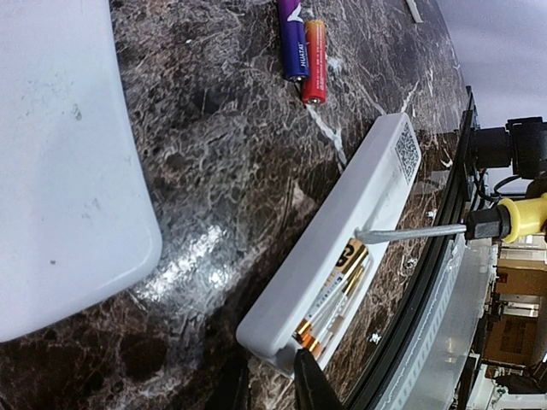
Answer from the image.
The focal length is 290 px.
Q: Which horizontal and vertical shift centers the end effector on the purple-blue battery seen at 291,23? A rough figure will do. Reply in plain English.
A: 1 cm right and 11 cm up in the end effector's frame.
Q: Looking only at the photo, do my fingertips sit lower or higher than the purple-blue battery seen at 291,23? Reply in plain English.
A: The fingertips are lower in the photo.
